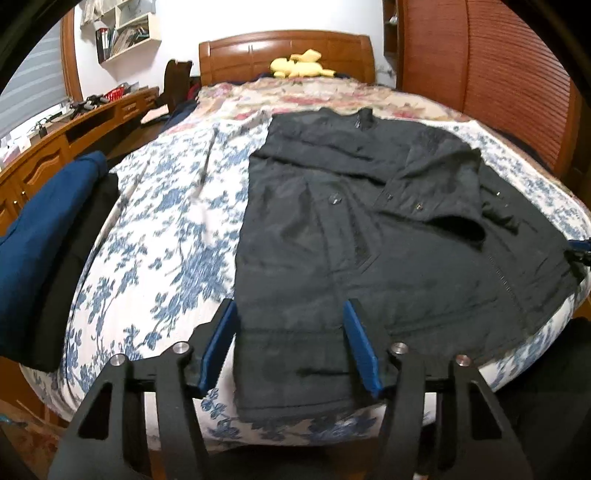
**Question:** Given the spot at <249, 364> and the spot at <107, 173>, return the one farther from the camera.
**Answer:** spot at <107, 173>

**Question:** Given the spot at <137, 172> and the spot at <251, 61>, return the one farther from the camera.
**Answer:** spot at <251, 61>

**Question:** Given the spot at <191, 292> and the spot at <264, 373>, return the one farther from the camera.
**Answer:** spot at <191, 292>

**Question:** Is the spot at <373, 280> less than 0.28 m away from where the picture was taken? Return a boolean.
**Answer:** true

